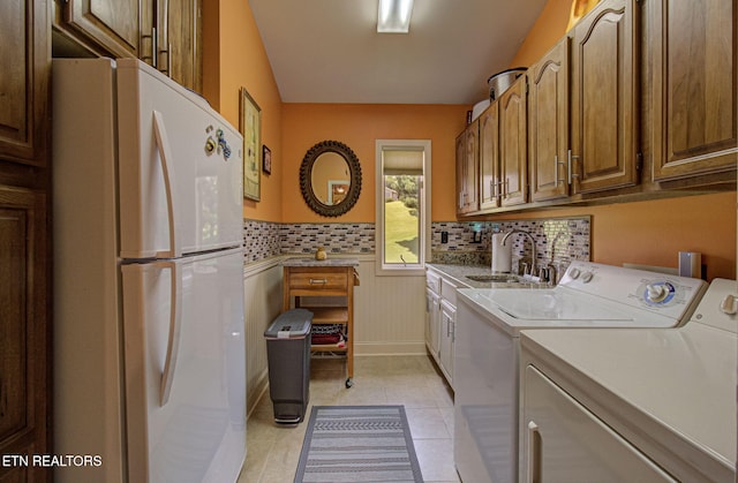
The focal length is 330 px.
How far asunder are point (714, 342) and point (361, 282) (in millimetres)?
2622

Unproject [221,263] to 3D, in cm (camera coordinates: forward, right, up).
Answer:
(131, -59, -9)

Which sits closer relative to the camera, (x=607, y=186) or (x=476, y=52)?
(x=607, y=186)

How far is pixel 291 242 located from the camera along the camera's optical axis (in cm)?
333

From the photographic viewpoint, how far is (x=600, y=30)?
1.28 metres

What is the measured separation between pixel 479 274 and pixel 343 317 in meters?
1.16

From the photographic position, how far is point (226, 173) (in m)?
1.38

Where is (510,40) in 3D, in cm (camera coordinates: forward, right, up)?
(265, 114, 162)

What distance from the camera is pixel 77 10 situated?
93cm

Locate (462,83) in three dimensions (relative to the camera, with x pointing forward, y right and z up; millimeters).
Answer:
(3062, 876, 1472)

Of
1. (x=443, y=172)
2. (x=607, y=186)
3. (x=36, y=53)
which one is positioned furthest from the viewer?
(x=443, y=172)

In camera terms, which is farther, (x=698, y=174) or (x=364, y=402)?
(x=364, y=402)

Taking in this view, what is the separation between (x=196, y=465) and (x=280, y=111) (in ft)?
9.83

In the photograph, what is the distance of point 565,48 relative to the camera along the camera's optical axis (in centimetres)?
149

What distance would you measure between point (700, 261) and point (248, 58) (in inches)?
105

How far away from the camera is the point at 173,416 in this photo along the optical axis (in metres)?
0.97

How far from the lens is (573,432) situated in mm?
771

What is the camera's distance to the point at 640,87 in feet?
3.63

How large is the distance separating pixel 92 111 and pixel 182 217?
335mm

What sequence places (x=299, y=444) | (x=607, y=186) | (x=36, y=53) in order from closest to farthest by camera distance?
(x=36, y=53)
(x=607, y=186)
(x=299, y=444)

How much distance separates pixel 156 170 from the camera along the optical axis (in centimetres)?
89

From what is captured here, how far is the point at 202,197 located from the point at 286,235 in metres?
2.20

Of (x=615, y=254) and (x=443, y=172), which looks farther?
(x=443, y=172)
